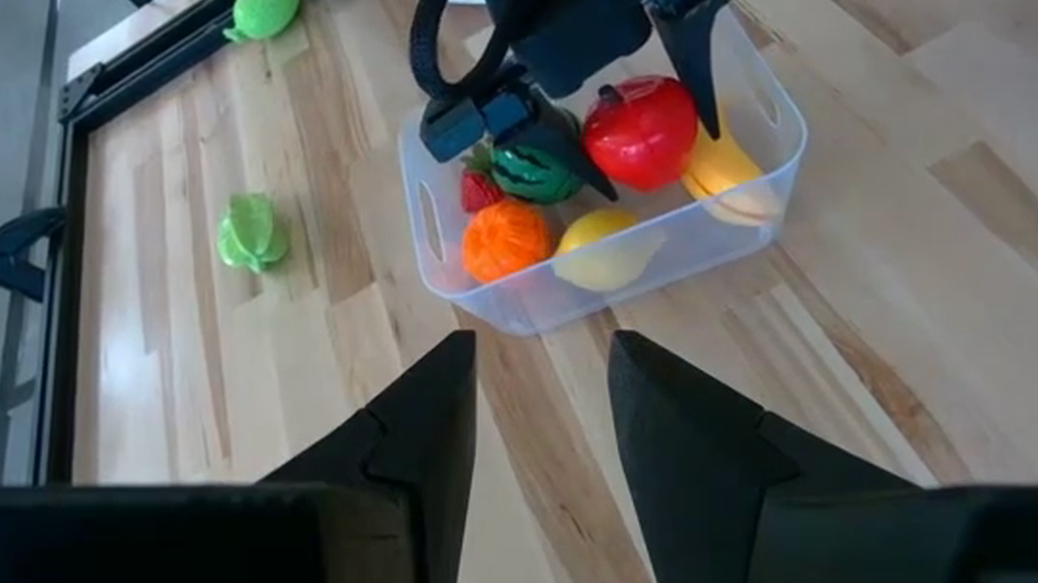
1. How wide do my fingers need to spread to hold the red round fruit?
5.6cm
